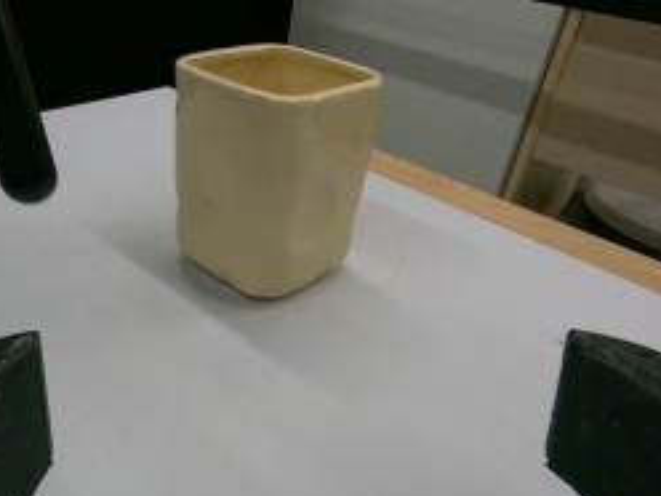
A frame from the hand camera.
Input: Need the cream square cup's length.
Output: approximately 13.9 cm
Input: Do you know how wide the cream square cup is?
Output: approximately 9.8 cm
